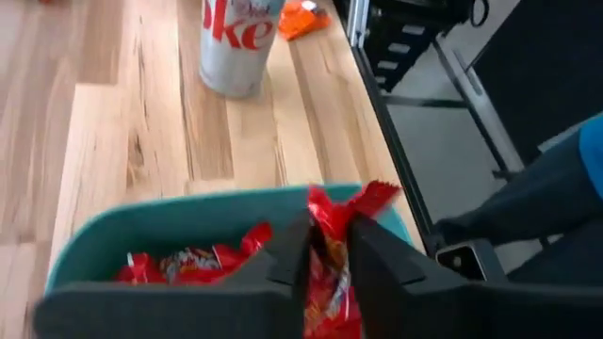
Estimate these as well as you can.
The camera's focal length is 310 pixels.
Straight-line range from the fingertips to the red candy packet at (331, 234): 0.4 inches.
